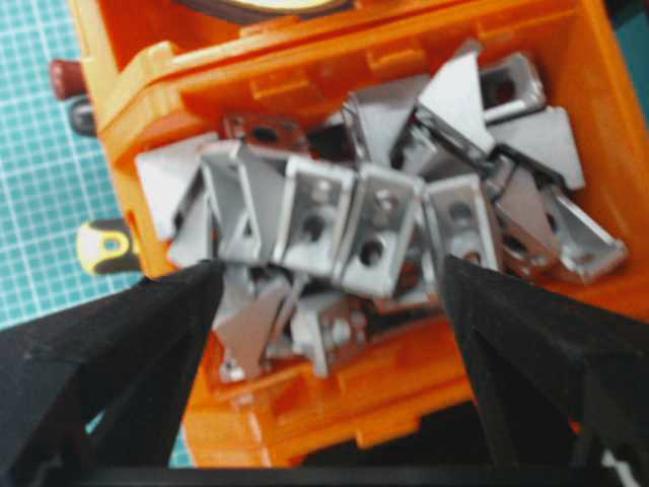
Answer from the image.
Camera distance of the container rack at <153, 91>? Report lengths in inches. 7.7 inches
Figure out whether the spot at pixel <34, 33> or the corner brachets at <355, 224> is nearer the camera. the corner brachets at <355, 224>
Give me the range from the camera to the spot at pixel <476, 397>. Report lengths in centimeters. 13.2 centimeters
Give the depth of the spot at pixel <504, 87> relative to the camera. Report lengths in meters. 0.239 meters
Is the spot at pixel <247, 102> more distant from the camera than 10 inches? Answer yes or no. no
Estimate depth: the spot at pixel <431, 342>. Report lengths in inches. 8.5 inches
